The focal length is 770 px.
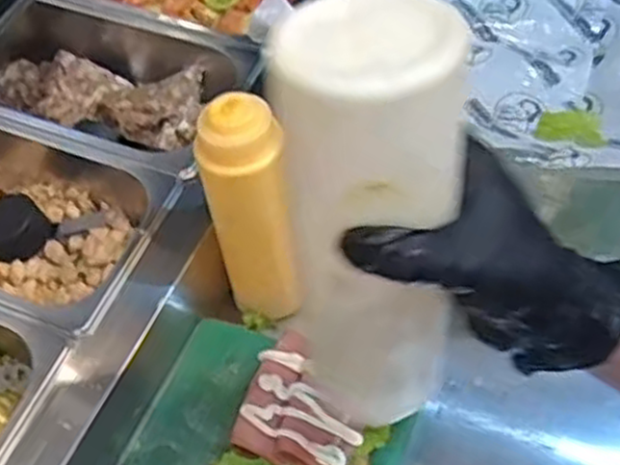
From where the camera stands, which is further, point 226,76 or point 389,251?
point 226,76

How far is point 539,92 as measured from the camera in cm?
65.5

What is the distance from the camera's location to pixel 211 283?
70.2 centimetres

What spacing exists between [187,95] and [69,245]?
195mm

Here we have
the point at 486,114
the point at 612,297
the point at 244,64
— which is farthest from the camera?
the point at 244,64

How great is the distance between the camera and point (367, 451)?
562mm

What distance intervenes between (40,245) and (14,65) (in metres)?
0.239

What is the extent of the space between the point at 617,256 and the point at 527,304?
357mm

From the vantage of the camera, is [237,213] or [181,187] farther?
[181,187]

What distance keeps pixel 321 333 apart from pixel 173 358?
0.272 meters

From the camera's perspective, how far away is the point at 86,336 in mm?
581

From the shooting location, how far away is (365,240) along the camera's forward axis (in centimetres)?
32.7

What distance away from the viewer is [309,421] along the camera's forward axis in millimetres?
555

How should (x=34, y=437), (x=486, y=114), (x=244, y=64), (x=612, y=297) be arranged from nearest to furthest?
(x=612, y=297) → (x=34, y=437) → (x=486, y=114) → (x=244, y=64)

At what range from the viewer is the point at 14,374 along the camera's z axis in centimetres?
59.3

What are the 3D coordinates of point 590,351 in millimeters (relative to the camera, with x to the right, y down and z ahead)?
(130, 56, 367)

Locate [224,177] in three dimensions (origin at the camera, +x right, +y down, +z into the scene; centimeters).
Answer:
(-6.2, -3.9, 55.7)

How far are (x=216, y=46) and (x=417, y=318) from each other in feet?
1.609

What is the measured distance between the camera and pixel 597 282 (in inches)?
14.53

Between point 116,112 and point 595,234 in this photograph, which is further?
point 116,112

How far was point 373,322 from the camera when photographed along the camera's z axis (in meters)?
0.379

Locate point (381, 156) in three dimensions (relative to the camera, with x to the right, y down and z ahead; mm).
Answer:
(29, -31, 322)

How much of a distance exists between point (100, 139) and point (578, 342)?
0.475 m
